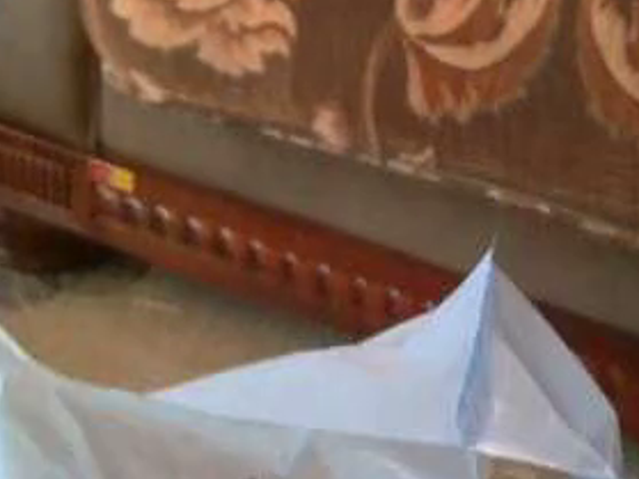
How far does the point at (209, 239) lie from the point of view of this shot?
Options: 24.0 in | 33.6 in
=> 33.6 in
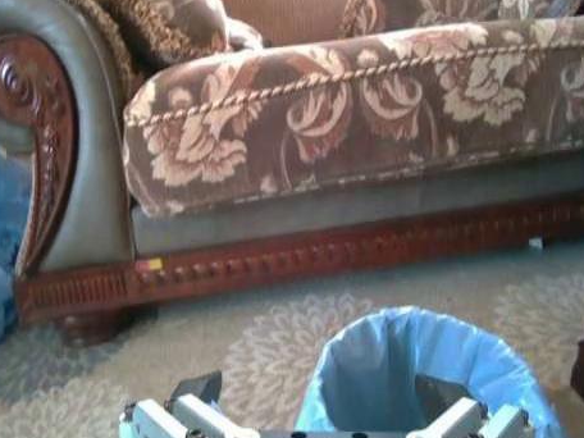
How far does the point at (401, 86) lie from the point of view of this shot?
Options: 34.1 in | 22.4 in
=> 34.1 in
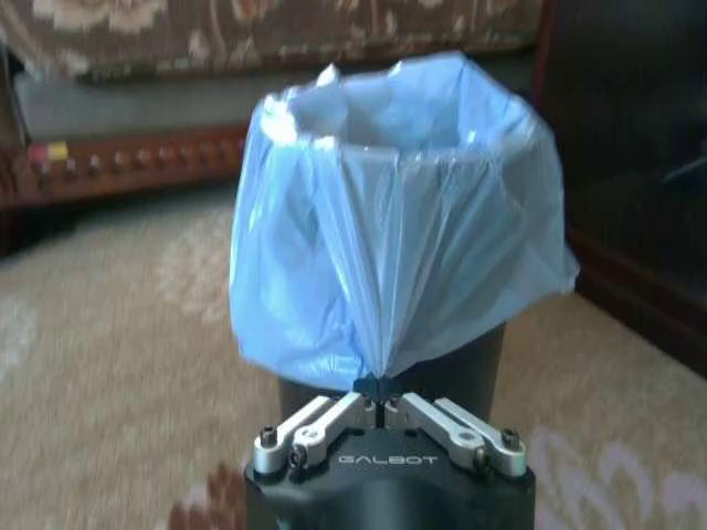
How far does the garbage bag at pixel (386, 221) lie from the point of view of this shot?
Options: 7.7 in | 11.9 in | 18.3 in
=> 7.7 in
